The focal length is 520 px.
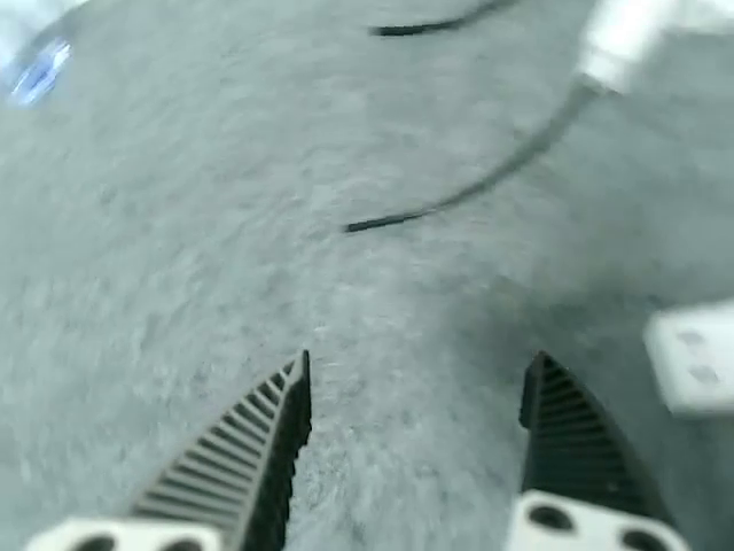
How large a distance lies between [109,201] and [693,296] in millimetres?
312

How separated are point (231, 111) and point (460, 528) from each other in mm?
253

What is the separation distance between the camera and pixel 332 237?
0.842ft

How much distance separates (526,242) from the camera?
22.1 cm

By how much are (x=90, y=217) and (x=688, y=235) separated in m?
0.320

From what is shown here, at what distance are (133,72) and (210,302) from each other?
19.2 centimetres

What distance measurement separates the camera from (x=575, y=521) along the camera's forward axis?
72 millimetres

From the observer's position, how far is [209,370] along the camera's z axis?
10.01 inches

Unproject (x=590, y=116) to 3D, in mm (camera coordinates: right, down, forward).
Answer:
(100, -71, 230)

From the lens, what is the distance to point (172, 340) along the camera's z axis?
0.267 meters

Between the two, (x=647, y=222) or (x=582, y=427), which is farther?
(x=647, y=222)

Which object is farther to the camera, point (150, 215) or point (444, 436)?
point (150, 215)

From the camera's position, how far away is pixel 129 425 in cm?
26.0

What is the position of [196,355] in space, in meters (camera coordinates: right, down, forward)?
(-0.084, 0.039, 0.259)

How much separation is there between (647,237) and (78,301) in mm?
295

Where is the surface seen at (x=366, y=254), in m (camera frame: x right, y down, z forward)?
(0.001, -0.011, 0.246)

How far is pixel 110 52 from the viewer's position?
37.2 centimetres

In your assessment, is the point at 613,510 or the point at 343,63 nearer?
the point at 613,510

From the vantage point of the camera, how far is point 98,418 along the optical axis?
10.52 inches

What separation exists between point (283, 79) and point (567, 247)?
0.621 feet

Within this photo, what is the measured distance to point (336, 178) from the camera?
0.268 m

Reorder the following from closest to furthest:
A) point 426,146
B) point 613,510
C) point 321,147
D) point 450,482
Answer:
point 613,510, point 450,482, point 426,146, point 321,147

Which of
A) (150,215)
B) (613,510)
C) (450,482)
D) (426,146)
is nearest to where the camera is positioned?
(613,510)
